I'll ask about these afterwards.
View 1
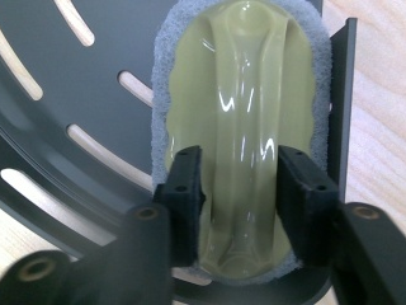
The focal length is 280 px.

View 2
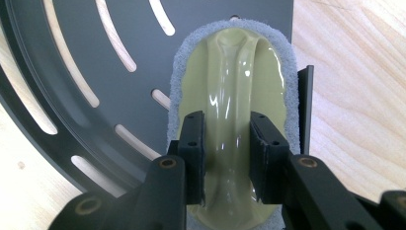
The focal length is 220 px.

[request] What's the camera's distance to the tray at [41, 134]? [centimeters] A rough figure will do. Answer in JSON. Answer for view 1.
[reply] {"value_cm": 15}
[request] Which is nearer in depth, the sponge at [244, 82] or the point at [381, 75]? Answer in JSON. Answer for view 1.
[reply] {"value": "sponge at [244, 82]"}
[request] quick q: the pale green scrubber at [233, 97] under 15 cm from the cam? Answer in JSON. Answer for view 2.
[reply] {"value": true}
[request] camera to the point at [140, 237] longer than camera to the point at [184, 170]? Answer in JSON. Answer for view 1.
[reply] {"value": false}
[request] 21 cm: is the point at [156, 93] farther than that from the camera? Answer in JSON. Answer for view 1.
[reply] {"value": false}
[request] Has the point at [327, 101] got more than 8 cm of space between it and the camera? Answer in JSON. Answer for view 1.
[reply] {"value": true}
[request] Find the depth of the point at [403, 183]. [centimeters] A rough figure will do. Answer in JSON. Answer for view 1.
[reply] {"value_cm": 14}
